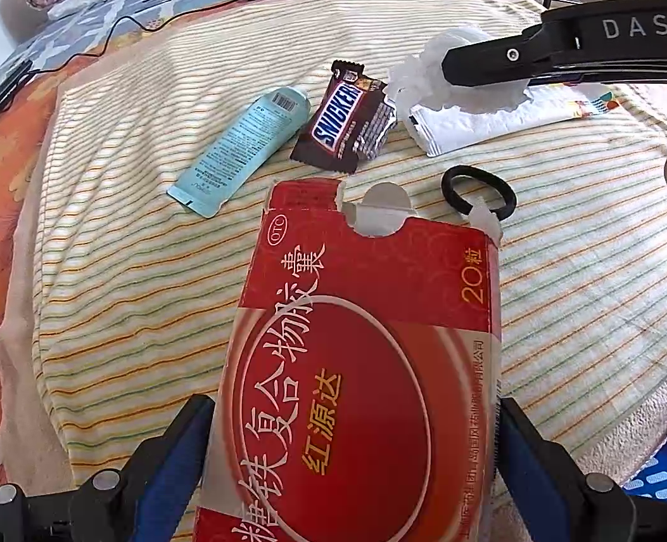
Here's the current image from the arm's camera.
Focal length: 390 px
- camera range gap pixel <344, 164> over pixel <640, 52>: 14 centimeters
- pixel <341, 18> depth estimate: 33 centimeters
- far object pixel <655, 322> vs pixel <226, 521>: pixel <655, 322>
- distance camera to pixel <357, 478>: 9 centimeters
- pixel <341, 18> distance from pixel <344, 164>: 23 centimeters
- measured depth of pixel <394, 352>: 10 centimeters
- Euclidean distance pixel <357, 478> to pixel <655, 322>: 18 centimeters
